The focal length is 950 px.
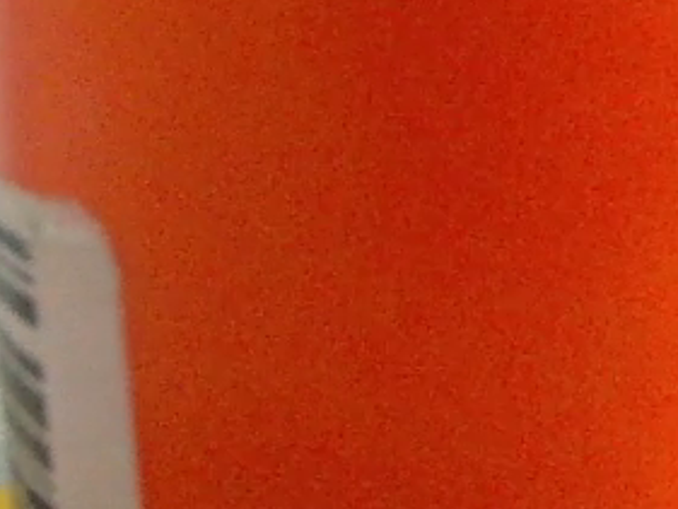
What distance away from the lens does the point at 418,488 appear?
4.9 centimetres

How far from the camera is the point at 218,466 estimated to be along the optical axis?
5.2 centimetres

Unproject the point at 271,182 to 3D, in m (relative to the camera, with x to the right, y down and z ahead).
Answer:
(-0.003, -0.004, 0.046)

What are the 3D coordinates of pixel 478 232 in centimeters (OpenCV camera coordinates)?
(0.7, -0.1, 4.5)

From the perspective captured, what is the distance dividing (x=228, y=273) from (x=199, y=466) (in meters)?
0.011

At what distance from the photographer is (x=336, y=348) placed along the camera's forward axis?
0.157ft

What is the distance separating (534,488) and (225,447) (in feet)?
0.052

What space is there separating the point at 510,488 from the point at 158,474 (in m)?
0.019

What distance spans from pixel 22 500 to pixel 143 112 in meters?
0.025

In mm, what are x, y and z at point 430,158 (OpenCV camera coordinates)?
(4, -5, 44)

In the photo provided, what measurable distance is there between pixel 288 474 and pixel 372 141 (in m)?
0.018

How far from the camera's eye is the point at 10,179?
0.053m

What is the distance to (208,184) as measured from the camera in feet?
0.155

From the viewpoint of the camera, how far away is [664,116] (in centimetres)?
4.2

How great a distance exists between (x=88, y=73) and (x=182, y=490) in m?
0.022

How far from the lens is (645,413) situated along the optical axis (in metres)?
0.046

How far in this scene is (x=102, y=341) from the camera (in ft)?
0.171

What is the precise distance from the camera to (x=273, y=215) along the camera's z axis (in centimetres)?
4.7
